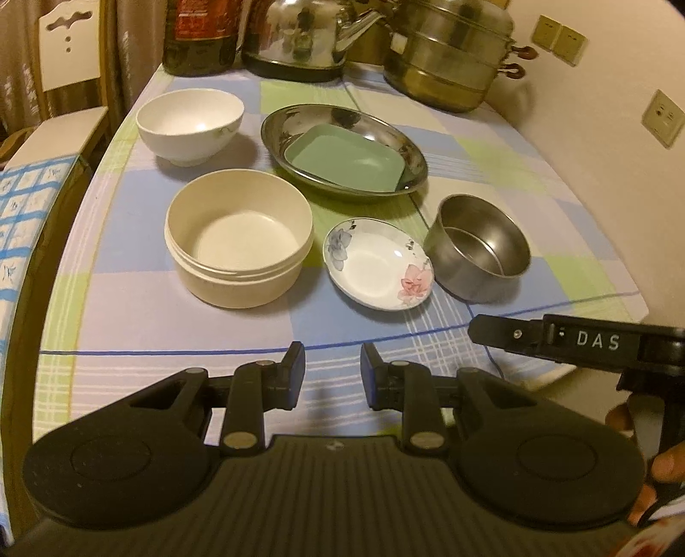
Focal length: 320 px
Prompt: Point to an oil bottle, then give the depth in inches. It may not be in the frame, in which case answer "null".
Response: <198, 34>, 16.4 in

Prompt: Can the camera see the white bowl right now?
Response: Yes

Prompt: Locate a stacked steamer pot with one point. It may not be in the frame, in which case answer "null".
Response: <450, 56>

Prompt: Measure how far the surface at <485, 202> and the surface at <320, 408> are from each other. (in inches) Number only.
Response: 10.9

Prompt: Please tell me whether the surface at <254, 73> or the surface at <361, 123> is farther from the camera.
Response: surface at <254, 73>

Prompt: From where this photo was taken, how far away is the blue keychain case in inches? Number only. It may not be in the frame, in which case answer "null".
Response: null

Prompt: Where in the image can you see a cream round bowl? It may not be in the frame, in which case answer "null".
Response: <240, 253>

